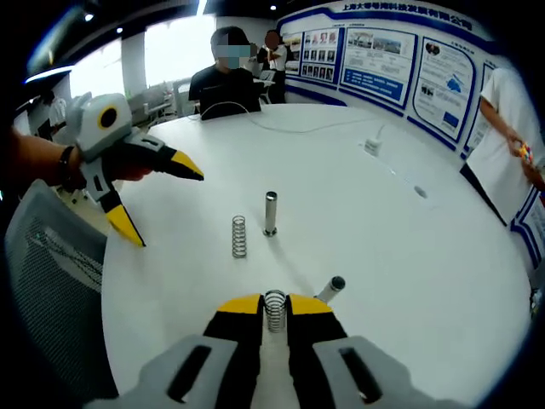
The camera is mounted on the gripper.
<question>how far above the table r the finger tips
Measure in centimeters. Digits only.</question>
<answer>4.1</answer>
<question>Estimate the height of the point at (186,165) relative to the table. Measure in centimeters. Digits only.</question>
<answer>7.1</answer>
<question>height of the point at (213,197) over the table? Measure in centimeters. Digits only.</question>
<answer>0.0</answer>
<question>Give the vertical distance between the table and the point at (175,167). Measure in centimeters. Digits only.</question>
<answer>7.0</answer>
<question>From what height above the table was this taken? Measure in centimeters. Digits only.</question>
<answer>17.3</answer>
